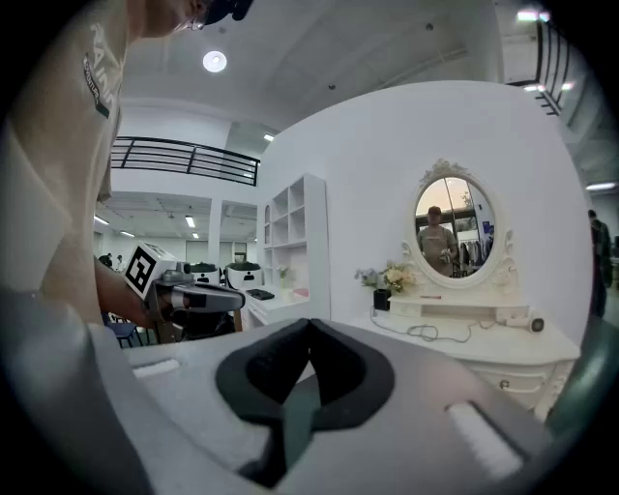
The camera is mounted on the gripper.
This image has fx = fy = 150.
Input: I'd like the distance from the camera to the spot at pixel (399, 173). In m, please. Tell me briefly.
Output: About 0.90 meters from the camera.
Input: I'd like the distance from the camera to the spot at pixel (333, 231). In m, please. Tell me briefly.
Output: About 1.40 meters from the camera.
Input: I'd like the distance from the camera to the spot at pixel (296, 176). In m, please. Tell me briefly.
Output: About 1.99 meters from the camera.
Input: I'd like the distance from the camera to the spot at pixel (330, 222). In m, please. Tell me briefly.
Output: About 1.43 meters from the camera.
